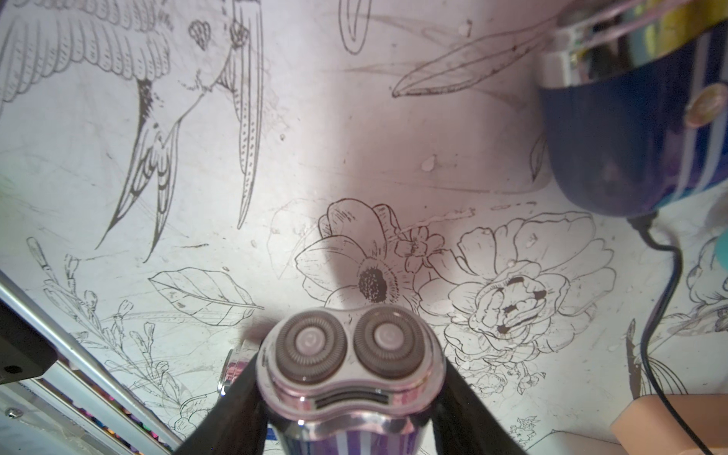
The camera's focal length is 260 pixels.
How far does the blue shaver near (x=350, y=367) lie from the point of view of this shot? Report lengths in cm. -> 7.1
Need depth of the spot at pixel (x=570, y=406) from the camera. Report lengths in cm. -> 20.5
Depth to the spot at pixel (x=506, y=105), please. Report lengths in cm. -> 10.1
how far away is the spot at pixel (x=102, y=126) from the camera in this shot
Report lengths in cm. -> 9.6
Give me the depth of the spot at pixel (x=254, y=144). Report lengths in cm. -> 10.3
Would the spot at pixel (x=358, y=304) be more than 30 cm from the camera in this shot? -> no
Measure how far the spot at pixel (x=373, y=228) and the blue shaver near (x=350, y=367) are from each other. Report lengths in cm. -> 6.4
How far would I have to move to get from the spot at pixel (x=506, y=105) to the spot at pixel (x=254, y=144) in a straight line? Report lengths in cm. -> 10.0
